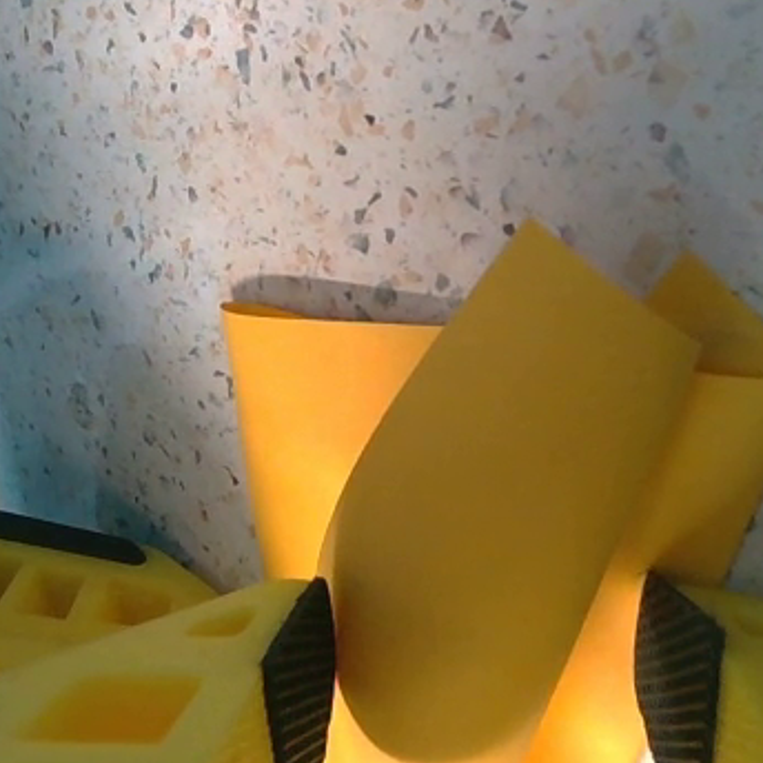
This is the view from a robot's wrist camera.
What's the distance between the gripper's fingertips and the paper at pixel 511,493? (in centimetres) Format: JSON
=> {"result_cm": 1.7}
